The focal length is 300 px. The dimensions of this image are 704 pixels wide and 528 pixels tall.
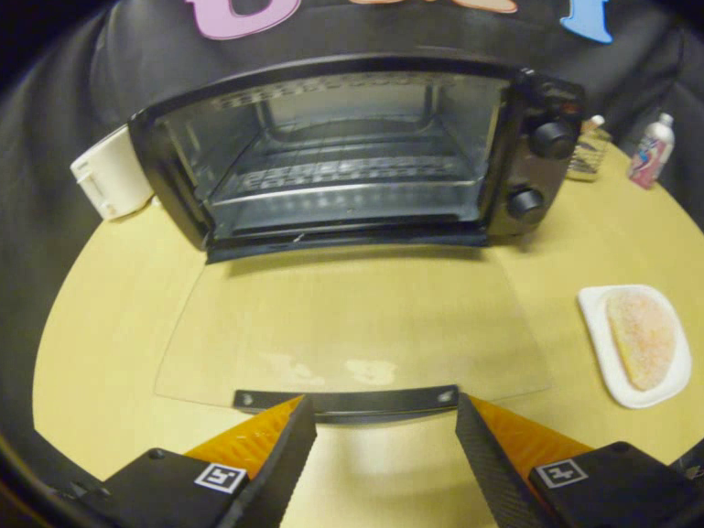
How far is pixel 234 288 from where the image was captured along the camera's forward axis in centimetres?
27.9

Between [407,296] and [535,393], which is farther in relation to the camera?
[407,296]

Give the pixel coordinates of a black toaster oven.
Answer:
[356, 156]

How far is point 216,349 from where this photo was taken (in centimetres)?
23.3

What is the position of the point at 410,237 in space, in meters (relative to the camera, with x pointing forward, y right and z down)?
(0.265, 0.052, -0.028)

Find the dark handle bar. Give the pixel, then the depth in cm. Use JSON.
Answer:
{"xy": [347, 399], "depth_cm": 18.7}

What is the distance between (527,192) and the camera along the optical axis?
0.214m

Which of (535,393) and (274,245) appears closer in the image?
(535,393)

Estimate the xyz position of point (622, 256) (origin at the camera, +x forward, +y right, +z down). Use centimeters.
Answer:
(25.0, 31.7, -1.9)

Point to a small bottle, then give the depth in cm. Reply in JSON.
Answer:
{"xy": [587, 149], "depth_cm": 32.8}

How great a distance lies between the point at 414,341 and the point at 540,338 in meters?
0.111

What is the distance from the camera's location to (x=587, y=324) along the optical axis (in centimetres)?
20.8

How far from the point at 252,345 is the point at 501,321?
0.694 feet

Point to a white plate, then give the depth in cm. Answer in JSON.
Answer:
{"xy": [603, 349], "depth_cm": 17.8}

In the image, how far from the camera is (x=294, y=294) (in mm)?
266

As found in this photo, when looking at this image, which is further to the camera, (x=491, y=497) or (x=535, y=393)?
(x=535, y=393)

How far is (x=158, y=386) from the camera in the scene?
0.210 metres

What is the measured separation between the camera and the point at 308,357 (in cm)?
22.1

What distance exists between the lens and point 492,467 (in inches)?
2.89

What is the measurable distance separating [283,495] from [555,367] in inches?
8.80

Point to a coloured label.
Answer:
(651, 151)

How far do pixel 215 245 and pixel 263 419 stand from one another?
20.9cm

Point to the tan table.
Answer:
(109, 330)
